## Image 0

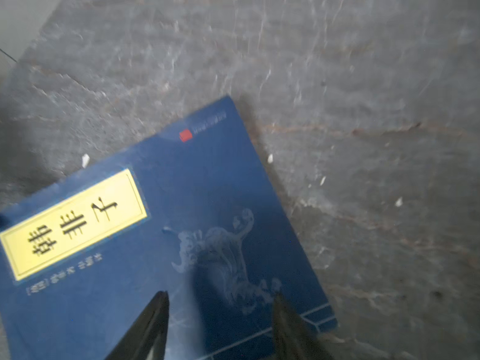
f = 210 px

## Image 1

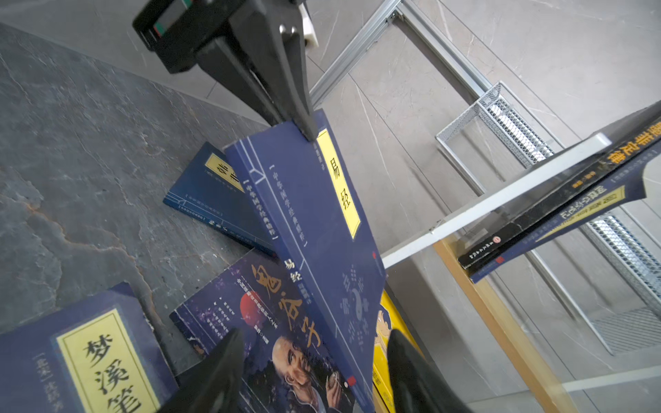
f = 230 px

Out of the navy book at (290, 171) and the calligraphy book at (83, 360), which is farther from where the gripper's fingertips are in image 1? The calligraphy book
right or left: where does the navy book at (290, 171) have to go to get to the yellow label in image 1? Left
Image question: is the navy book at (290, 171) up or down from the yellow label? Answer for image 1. Up
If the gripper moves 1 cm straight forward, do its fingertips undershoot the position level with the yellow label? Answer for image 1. Yes
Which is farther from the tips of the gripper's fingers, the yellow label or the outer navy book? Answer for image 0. The yellow label
